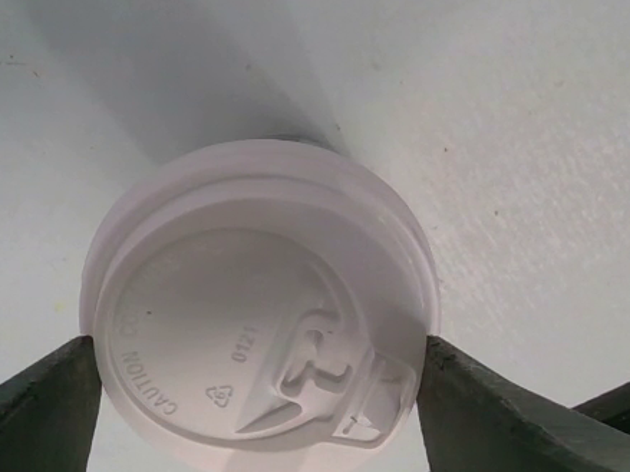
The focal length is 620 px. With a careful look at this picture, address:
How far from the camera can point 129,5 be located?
0.232 meters

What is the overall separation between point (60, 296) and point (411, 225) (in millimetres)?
190

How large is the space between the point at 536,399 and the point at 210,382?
7.5 cm

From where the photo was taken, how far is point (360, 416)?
0.149 metres

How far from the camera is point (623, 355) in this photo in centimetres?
27.4

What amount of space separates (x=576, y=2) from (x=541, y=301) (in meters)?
0.116

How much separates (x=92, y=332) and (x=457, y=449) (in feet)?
0.279

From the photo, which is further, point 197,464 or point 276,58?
point 276,58

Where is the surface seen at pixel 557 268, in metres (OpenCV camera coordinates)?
(0.099, 0.014, 0.262)

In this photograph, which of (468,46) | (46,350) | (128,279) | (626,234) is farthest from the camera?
(46,350)

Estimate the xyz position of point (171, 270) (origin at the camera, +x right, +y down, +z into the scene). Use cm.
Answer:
(-3.2, 0.8, 13.5)

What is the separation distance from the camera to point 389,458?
0.296m

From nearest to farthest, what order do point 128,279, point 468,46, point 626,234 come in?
1. point 128,279
2. point 468,46
3. point 626,234

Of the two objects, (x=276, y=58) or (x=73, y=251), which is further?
(x=73, y=251)

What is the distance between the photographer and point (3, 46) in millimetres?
238

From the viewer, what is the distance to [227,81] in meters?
0.240

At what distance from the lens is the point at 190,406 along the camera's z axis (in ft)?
0.480

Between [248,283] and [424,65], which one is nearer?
[248,283]

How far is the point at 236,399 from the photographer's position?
14.6 centimetres

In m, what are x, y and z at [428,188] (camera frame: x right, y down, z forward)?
(0.044, -0.018, 0.252)

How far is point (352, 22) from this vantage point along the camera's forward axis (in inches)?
9.14

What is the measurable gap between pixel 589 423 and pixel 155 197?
96 millimetres
